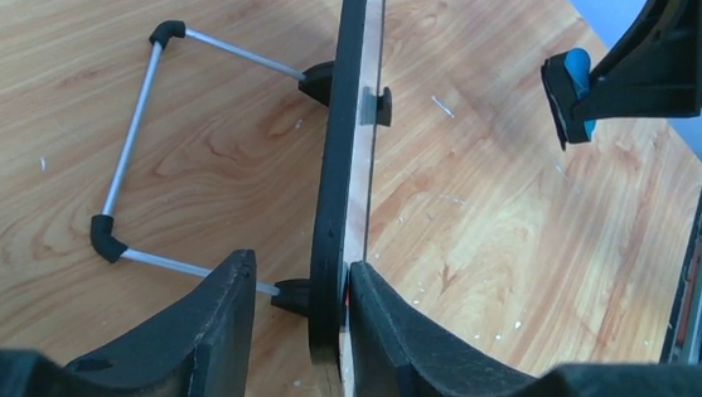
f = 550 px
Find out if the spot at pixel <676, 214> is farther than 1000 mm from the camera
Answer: no
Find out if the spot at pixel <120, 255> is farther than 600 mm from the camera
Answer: no
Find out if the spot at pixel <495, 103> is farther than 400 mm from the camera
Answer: yes
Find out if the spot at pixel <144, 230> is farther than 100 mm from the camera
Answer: yes
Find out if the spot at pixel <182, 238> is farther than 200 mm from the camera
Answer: yes
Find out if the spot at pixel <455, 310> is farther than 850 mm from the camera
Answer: no
